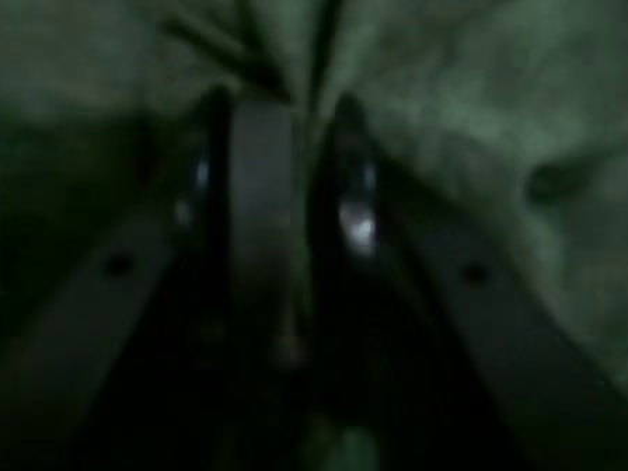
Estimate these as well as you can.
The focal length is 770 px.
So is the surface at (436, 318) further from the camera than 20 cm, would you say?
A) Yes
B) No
B

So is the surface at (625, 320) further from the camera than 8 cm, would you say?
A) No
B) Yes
B

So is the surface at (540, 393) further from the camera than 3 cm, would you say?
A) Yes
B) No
A

